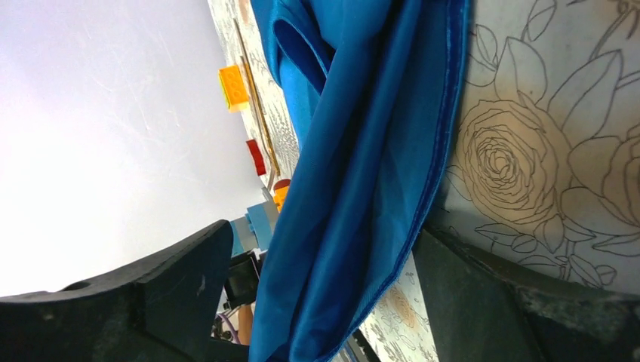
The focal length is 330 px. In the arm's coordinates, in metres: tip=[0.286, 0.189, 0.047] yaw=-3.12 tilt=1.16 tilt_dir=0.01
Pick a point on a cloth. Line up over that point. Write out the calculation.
Cloth: pixel (376, 52)
Spot straight below the gripper: (321, 224)
Error right in the image ≈ -0.013 m, after correcting for the viewing angle (in raw pixels, the point is right of the landing spot)
Error up in the image ≈ 0.070 m
Image right, in the arm's axes = (cos(yaw), sin(yaw)) = (cos(-3.12), sin(-3.12)) = (-1.000, -0.022)
Image up, in the arm's axes = (-sin(yaw), cos(yaw)) = (0.022, -1.000)
Move = error right × image right + error up × image up = -0.013 × (-1.000, -0.022) + 0.070 × (0.022, -1.000) = (0.015, -0.070) m
Goal = tip + move = (0.286, 0.189) + (0.015, -0.070) = (0.301, 0.119) m
Length of the move = √(0.015² + (-0.070)²) = 0.072 m
Lined up before the move (within 0.02 m)? 0.072 ≥ 0.02, so no
